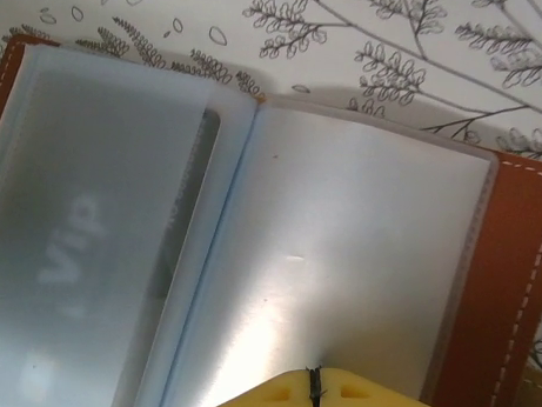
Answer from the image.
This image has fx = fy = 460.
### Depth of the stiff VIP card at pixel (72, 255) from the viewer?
Approx. 0.120 metres.

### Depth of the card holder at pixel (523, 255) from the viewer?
Approx. 0.089 metres.

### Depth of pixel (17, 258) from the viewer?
Approx. 0.125 metres.

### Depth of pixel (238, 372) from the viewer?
Approx. 0.103 metres.

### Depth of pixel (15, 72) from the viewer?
Approx. 0.139 metres.

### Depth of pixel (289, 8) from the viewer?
Approx. 0.125 metres.

